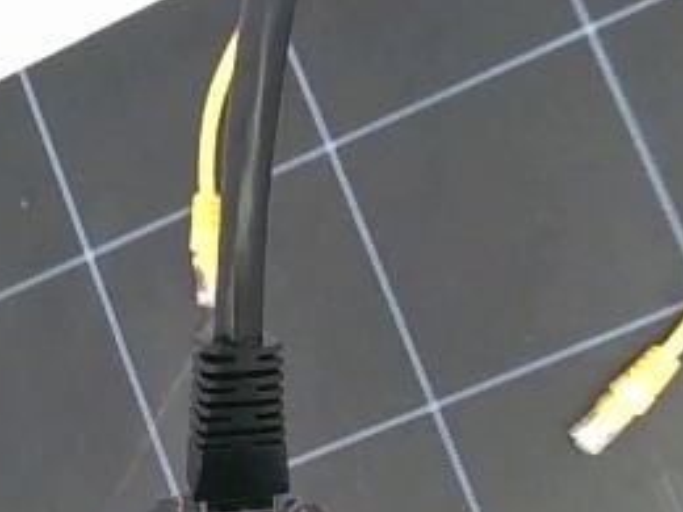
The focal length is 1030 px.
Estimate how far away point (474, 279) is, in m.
0.380
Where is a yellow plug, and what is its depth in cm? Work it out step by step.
Location: (634, 392)
Endpoints: (579, 447), (673, 352)
Size in the image = √((673 - 579)² + (447 - 352)²) = 134 px
True size ≈ 4.6 cm
Distance from the camera = focal length × true size / size in the image = 1030 × 4.6 / 134 = 35.4 cm
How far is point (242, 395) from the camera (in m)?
0.138
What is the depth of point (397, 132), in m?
0.387
